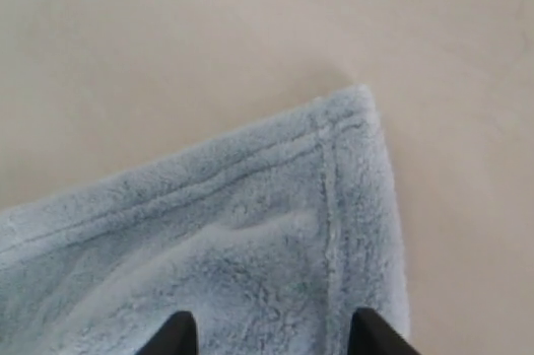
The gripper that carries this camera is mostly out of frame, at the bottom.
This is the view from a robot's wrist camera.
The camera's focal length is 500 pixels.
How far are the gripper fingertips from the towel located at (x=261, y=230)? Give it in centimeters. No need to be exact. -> The towel located at (x=261, y=230) is 6 cm away.
